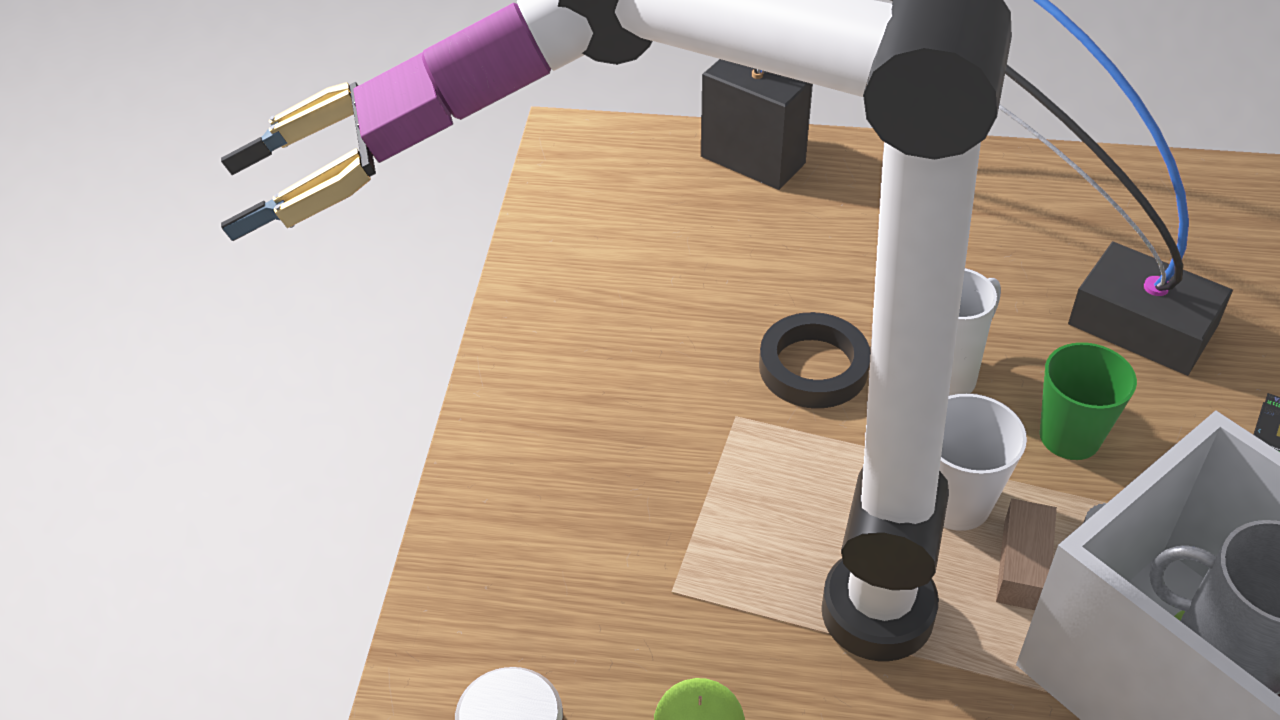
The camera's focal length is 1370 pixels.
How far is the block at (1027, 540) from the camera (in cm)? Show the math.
True size: about 9.5 cm
Endpoints: (1021, 607), (1032, 502)
Size in pixels = sqrt((1032 - 1021)^2 + (607 - 502)^2) = 106 px
Depth = focal length * true size / size in pixels = 1370 * 9.5 / 106 = 122.8 cm
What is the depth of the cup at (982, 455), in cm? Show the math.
True size: about 11.7 cm
Endpoints: (973, 528), (990, 398)
Size in pixels = sqrt((990 - 973)^2 + (528 - 398)^2) = 131 px
Depth = focal length * true size / size in pixels = 1370 * 11.7 / 131 = 122.4 cm
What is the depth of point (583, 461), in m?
1.293
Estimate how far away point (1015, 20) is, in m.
3.341
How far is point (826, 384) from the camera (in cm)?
132.2
